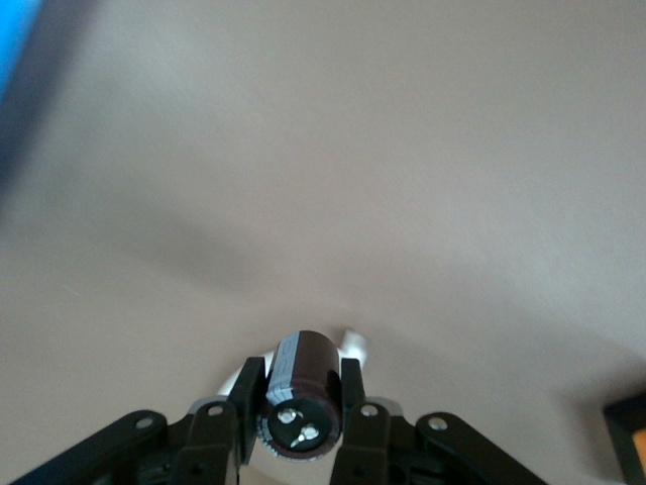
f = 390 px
point <598, 244> depth estimate: 27.4 cm
farther object (the capacitor at <301, 384> | point <317, 129>): point <317, 129>
point <522, 78> vs point <189, 418> depth delta: 13.5 cm
